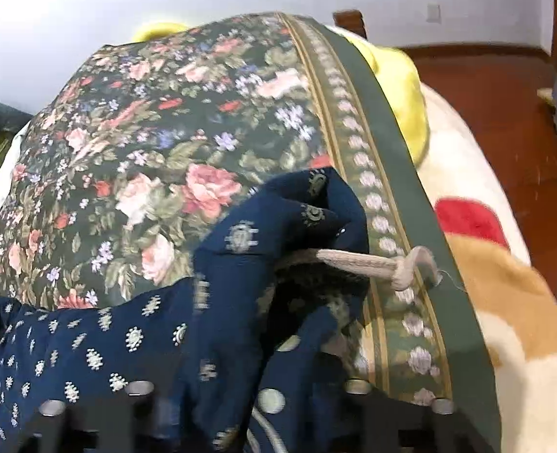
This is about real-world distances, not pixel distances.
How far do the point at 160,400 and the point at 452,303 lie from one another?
0.450 ft

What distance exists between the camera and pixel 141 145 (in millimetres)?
267

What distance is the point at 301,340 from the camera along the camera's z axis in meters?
0.09

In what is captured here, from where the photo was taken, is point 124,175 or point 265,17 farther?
point 265,17

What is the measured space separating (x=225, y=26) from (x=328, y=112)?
1.124 ft

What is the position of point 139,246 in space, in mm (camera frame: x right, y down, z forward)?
(-106, 14, 211)

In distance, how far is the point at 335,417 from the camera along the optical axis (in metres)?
0.07

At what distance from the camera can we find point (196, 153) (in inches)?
9.76

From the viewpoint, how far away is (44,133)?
490mm

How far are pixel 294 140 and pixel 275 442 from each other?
210mm

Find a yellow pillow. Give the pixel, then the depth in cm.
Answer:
(403, 89), 24.5 cm

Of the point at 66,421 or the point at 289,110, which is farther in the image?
the point at 289,110

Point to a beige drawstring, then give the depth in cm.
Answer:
[364,259], 10.4 cm

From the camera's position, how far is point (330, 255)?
102 mm

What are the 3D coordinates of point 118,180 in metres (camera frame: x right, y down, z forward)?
(-0.148, -0.046, 0.248)

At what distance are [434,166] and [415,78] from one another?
10.1cm

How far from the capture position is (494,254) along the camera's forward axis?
0.525ft

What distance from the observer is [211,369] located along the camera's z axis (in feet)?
0.25

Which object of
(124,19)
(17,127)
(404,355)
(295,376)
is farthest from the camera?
(17,127)
